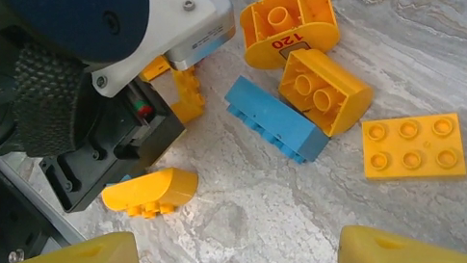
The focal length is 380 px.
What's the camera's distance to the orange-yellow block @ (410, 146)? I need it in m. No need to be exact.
0.19 meters.

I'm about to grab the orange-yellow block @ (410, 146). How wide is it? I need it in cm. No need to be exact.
3 centimeters.

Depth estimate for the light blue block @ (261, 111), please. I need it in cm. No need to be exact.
23 centimeters.

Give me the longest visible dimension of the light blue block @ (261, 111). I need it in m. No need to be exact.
0.07 meters.

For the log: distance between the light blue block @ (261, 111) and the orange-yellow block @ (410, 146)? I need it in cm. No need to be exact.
8 centimeters.

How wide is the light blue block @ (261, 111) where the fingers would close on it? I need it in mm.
24 millimeters.

